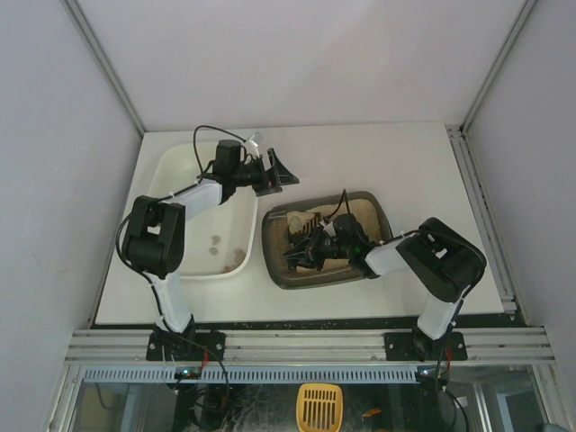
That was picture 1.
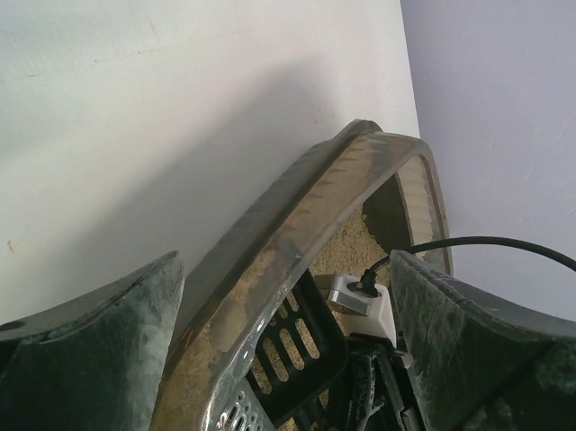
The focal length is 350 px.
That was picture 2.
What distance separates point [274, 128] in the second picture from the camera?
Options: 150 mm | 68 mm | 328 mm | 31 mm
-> 328 mm
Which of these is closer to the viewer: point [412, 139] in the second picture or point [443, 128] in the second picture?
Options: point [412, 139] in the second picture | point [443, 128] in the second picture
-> point [412, 139] in the second picture
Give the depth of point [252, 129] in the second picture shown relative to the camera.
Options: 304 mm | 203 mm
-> 304 mm
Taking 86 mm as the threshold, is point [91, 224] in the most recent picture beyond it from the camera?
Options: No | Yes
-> Yes
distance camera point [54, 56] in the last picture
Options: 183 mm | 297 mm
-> 183 mm
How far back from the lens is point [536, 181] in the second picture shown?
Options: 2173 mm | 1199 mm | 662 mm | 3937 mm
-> 662 mm
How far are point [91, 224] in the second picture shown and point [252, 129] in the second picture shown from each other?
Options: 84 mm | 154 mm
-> 154 mm
